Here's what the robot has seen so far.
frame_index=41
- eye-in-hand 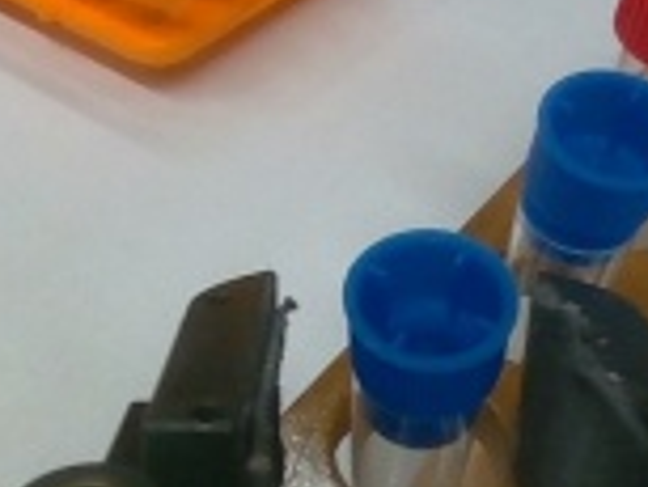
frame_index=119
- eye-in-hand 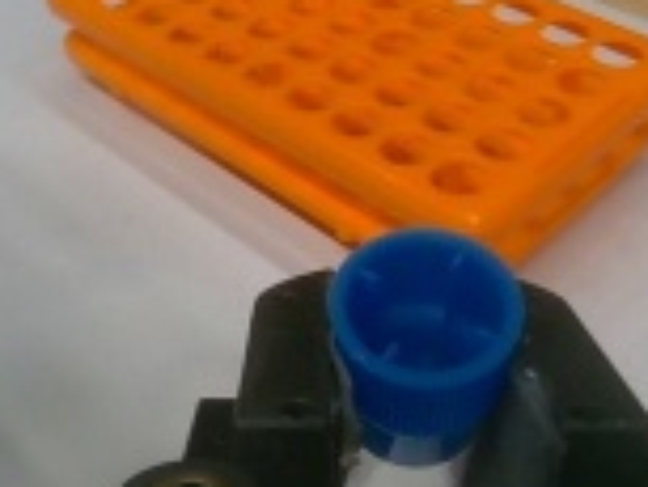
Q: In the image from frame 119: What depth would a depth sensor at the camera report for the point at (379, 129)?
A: 31.4 cm
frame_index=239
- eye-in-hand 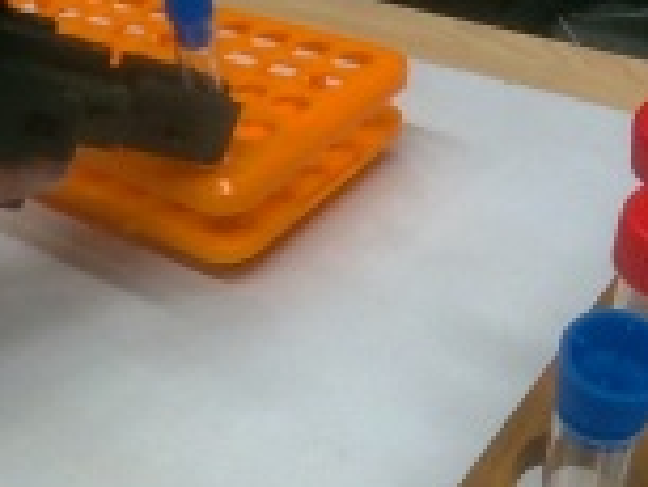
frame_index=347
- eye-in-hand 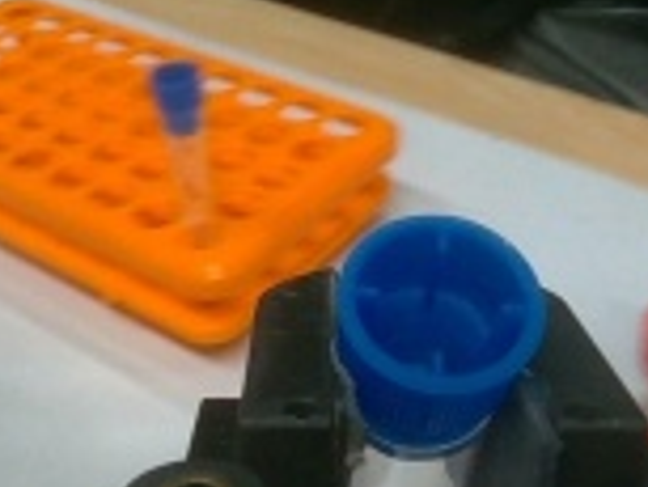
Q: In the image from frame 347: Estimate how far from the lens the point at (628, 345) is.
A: 34.9 cm
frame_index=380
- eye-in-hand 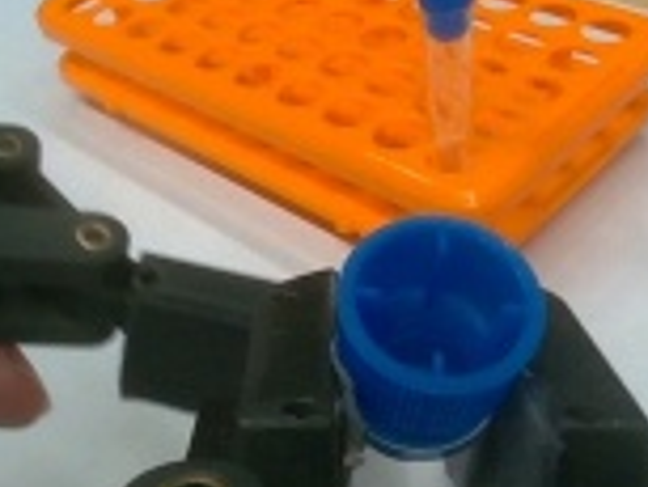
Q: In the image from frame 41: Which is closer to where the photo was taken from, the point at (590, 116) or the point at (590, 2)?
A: the point at (590, 116)
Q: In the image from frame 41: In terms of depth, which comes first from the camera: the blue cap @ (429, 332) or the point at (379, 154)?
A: the blue cap @ (429, 332)
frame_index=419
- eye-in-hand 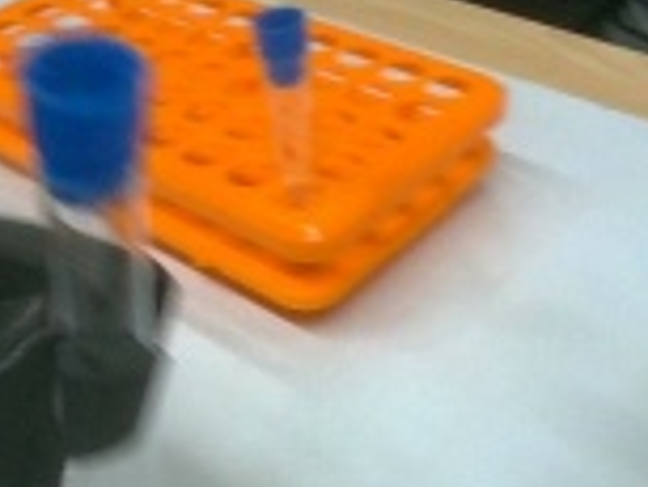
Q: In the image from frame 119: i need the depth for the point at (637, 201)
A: 35.0 cm
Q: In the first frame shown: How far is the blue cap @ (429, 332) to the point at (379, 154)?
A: 21.9 cm
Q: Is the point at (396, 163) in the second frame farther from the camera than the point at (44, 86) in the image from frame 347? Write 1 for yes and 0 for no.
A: 0
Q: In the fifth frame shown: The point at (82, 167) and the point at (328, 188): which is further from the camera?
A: the point at (82, 167)
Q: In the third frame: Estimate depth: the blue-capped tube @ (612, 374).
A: 13.6 cm
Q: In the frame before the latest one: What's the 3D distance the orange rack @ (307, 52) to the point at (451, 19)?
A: 11.0 cm
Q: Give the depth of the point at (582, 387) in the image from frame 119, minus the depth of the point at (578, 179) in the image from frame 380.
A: -24.4 cm
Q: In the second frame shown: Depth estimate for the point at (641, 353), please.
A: 29.9 cm
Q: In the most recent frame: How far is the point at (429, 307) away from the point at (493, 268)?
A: 3.3 cm
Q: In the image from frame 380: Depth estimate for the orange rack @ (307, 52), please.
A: 35.4 cm
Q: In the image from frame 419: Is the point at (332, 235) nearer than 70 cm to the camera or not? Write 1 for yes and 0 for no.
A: 1
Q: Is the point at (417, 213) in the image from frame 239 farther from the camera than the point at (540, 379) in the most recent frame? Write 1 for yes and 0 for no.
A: 1
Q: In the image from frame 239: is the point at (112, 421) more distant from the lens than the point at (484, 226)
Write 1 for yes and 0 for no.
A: 0
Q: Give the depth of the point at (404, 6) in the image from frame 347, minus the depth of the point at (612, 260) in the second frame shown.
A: 133.3 cm
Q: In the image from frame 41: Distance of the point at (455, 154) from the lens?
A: 29.6 cm
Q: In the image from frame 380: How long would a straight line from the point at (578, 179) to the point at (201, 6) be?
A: 17.3 cm
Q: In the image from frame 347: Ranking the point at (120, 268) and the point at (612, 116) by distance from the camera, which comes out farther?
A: the point at (612, 116)
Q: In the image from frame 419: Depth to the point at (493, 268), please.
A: 35.2 cm
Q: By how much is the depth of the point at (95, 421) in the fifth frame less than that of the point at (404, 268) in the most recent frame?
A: 6.3 cm
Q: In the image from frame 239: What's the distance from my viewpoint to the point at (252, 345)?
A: 32.6 cm
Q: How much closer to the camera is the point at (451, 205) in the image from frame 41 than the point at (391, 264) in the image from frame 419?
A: 7.9 cm
